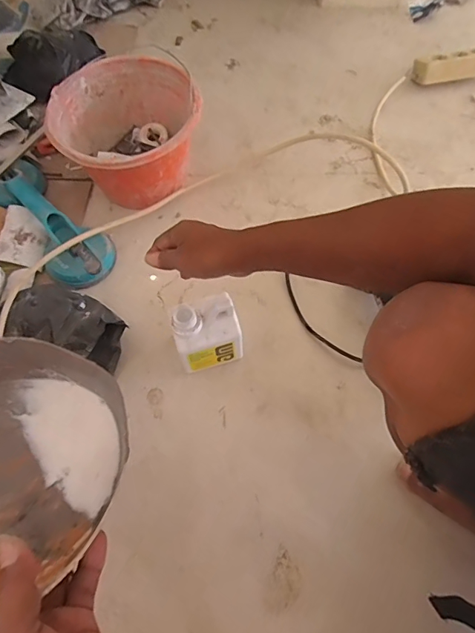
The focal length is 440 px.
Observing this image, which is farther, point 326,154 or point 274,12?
point 274,12

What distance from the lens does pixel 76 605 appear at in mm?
300

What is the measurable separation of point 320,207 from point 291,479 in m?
0.49

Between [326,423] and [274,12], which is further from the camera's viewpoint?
[274,12]

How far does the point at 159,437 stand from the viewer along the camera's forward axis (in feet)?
2.06

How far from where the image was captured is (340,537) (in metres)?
0.58

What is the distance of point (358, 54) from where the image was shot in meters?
1.06

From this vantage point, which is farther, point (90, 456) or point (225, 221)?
point (225, 221)

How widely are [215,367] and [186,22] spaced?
96.8cm

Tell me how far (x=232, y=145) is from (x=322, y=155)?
0.620ft

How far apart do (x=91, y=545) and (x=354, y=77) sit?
1.09 m

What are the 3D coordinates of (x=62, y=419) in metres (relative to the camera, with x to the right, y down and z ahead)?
(-0.150, 0.088, 0.375)

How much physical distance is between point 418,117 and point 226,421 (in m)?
0.77

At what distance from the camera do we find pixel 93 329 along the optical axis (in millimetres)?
639

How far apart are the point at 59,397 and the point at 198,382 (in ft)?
0.98

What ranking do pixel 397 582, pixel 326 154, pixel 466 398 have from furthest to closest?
pixel 326 154, pixel 397 582, pixel 466 398

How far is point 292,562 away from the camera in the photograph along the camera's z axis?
563 millimetres

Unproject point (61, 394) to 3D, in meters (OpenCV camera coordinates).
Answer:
(-0.155, 0.069, 0.385)

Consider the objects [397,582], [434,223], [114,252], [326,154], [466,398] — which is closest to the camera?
[466,398]

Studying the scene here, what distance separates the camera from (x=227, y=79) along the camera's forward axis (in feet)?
3.39

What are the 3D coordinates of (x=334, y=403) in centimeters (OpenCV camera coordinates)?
(14.6, 13.2, 66.1)

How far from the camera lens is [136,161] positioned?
2.188 feet

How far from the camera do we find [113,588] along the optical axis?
54.0 centimetres
